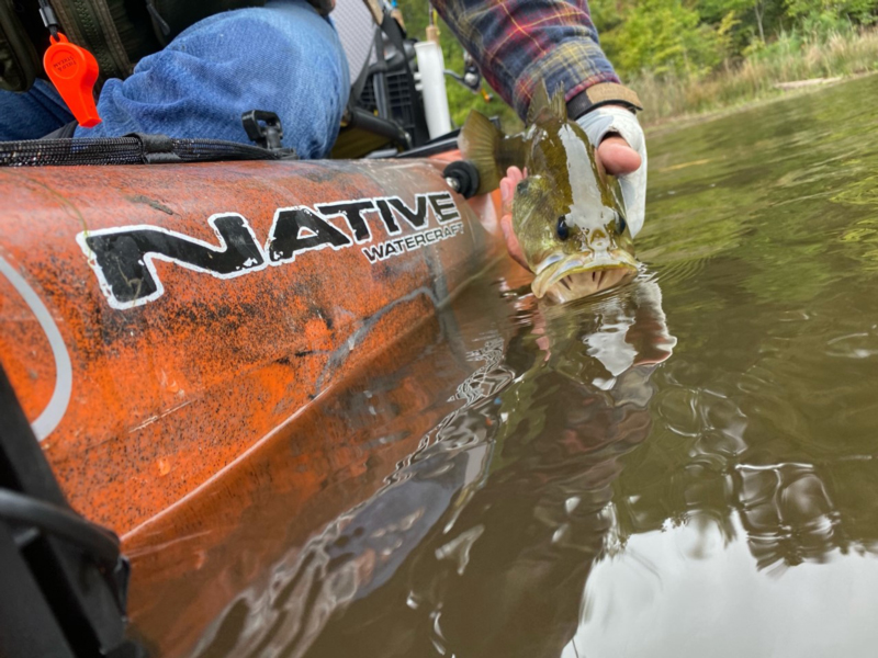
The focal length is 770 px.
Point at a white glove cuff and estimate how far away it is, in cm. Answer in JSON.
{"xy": [636, 142], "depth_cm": 61.2}
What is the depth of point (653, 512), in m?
0.280
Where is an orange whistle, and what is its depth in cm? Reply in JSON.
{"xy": [74, 78], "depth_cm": 47.0}
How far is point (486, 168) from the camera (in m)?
0.724
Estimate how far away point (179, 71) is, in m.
0.547
